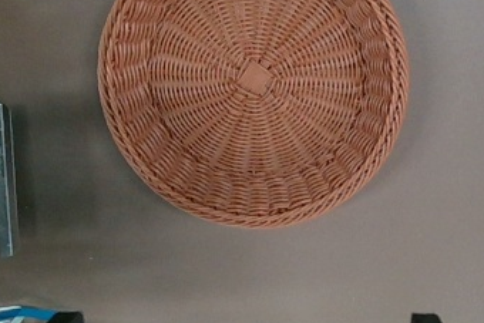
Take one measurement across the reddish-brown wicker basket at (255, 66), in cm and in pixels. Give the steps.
Real span ≈ 29.0 cm
Opposite edges: (98, 74), (407, 74)
Span in pixels = 407 - 98 = 309 px
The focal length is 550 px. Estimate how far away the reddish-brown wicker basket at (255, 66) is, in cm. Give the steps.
Distance = focal length * real span / span in pixels = 550 * 29.0 / 309 = 51.6 cm
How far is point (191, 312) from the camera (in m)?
0.666
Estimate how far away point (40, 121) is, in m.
0.596
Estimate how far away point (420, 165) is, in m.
0.600
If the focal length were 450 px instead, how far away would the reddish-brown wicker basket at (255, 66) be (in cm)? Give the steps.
Distance = focal length * real span / span in pixels = 450 * 29.0 / 309 = 42.2 cm
